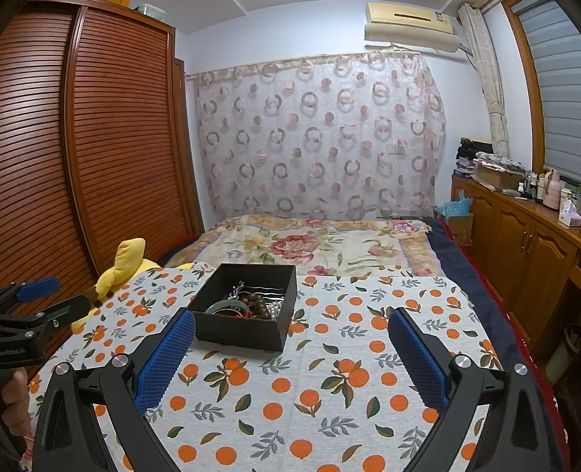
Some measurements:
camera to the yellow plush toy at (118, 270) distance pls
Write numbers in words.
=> Fifty-seven centimetres.
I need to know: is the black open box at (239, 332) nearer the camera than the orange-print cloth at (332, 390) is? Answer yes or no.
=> No.
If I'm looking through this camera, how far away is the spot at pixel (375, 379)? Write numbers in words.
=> Twenty-two centimetres.
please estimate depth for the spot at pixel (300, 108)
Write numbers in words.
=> One hundred ninety centimetres.
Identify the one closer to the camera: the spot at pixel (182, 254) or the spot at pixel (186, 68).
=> The spot at pixel (182, 254).
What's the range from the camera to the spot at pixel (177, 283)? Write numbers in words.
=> Forty-five centimetres.
